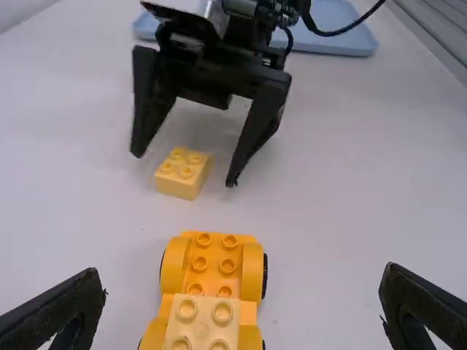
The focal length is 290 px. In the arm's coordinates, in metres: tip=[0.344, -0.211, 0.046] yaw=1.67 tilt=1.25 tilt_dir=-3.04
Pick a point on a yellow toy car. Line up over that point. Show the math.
Yellow toy car: at (213, 273)
Where the gripper would land: (241, 327)
Offset right in the picture ≈ -0.016 m
Offset up in the picture ≈ 0.034 m
Picture right, in the arm's axes = (cos(yaw), sin(yaw)) = (cos(1.67), sin(1.67)) = (-0.099, 0.995)
Picture up, in the arm's axes = (-sin(yaw), cos(yaw)) = (-0.995, -0.099)
Move = offset right × picture right + offset up × picture up = -0.016 × (-0.099, 0.995) + 0.034 × (-0.995, -0.099) = (-0.032, -0.019) m
Target = tip + move = (0.344, -0.211) + (-0.032, -0.019) = (0.312, -0.230) m
Distance to move = √((-0.032)² + (-0.019)²) = 0.037 m
Lined up before moving (within 0.02 m)? 0.037 ≥ 0.02, so no
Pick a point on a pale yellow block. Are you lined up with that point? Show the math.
Pale yellow block: at (203, 322)
Where the gripper would land: (241, 327)
Offset right in the picture ≈ -0.017 m
Offset up in the picture ≈ 0.002 m
Picture right, in the arm's axes = (cos(yaw), sin(yaw)) = (cos(1.67), sin(1.67)) = (-0.099, 0.995)
Picture up, in the arm's axes = (-sin(yaw), cos(yaw)) = (-0.995, -0.099)
Move = offset right × picture right + offset up × picture up = -0.017 × (-0.099, 0.995) + 0.002 × (-0.995, -0.099) = (0.000, -0.017) m
Target = tip + move = (0.344, -0.211) + (0.000, -0.017) = (0.344, -0.228) m
Distance to move = √(0.000² + (-0.017)²) = 0.017 m
Lined up (within 0.02 m)? 0.017 < 0.02, so yes
